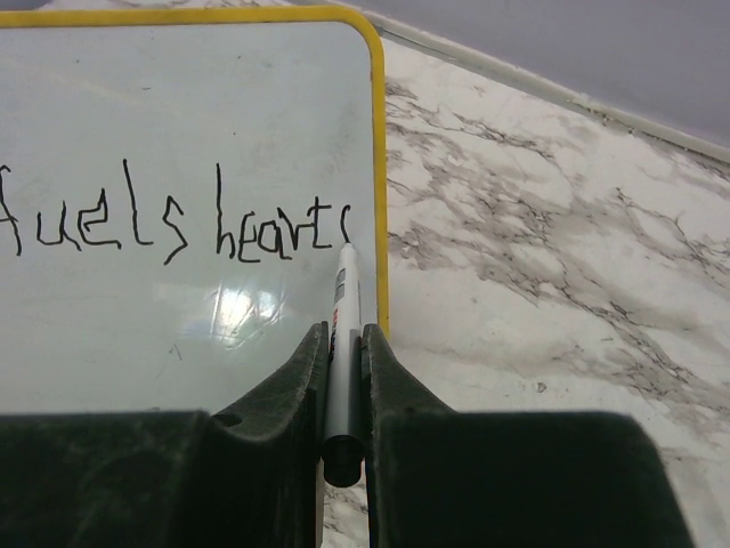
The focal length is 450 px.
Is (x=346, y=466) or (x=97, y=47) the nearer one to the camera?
(x=346, y=466)

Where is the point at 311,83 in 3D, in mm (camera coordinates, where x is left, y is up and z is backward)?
(24, 82, -190)

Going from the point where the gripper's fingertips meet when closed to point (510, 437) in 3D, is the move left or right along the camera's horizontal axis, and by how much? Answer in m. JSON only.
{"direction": "right", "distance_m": 0.016}

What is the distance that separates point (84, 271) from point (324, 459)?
6.89 inches

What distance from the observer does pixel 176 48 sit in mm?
180

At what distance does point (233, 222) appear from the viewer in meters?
0.21

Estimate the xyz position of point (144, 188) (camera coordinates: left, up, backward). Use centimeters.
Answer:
(10.1, 4.0, -20.0)

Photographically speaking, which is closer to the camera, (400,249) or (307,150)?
(307,150)

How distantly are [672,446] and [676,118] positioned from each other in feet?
1.08

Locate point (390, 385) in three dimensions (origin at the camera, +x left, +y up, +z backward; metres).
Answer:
(-0.005, -0.022, -0.093)

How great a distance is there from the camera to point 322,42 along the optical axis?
0.18 metres

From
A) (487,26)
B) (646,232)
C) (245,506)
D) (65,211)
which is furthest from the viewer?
(487,26)

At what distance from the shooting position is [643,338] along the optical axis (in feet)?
1.03

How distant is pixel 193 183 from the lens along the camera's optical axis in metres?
0.20

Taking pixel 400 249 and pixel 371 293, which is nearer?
pixel 371 293

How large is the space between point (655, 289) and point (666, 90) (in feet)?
0.73

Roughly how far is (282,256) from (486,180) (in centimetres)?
23.5

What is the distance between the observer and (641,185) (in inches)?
15.42

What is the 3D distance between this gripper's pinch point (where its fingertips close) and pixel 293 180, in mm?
89

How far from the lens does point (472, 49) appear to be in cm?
49.1

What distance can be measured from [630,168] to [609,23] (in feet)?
0.45

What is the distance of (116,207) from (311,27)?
117 mm

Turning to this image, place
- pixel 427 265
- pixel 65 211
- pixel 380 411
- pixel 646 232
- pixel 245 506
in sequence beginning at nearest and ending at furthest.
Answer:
pixel 245 506, pixel 380 411, pixel 65 211, pixel 427 265, pixel 646 232

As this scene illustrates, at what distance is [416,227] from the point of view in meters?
0.36

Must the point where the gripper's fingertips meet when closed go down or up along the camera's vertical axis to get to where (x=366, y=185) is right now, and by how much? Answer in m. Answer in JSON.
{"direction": "up", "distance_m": 0.062}

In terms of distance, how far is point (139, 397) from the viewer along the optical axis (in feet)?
0.78

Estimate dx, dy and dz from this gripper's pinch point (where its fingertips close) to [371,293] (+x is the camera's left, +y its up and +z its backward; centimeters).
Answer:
(-0.7, 1.1, -7.7)
